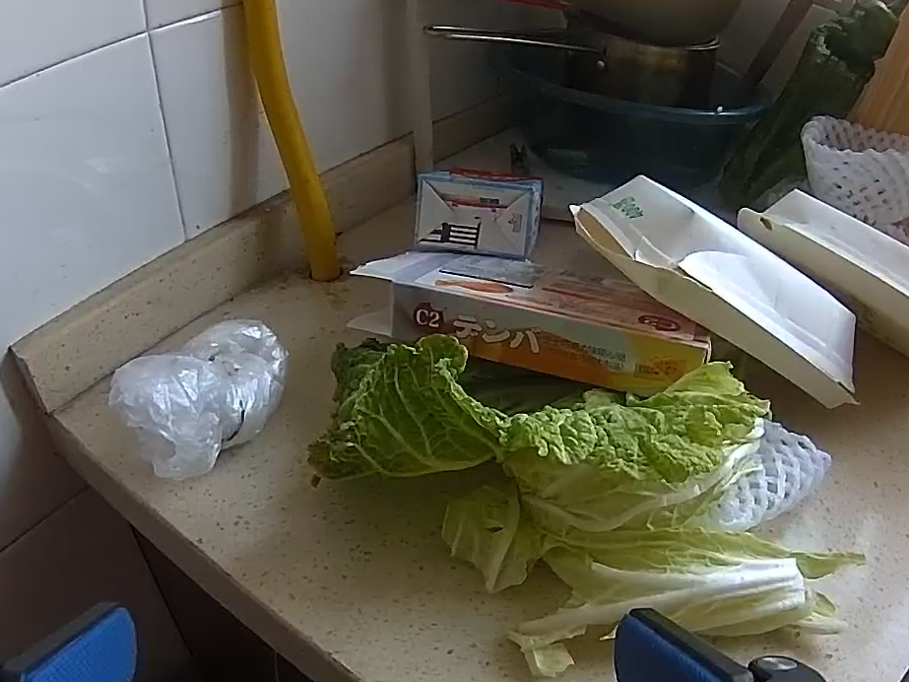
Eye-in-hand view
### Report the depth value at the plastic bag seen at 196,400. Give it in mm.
303 mm.

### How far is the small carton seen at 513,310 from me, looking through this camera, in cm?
31.3 cm.

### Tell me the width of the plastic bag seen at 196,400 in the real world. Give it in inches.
2.0 in.

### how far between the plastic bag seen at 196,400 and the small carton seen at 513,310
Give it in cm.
14.1 cm.

